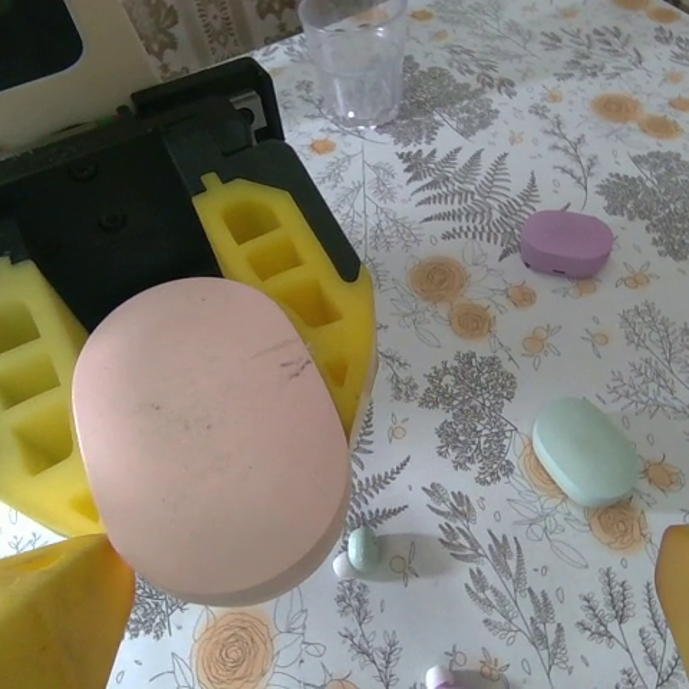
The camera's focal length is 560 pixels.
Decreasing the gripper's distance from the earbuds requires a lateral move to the left.
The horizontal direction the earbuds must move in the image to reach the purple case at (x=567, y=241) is right.
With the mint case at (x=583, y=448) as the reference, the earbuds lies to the left in the picture.
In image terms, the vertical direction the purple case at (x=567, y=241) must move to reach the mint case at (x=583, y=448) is down.
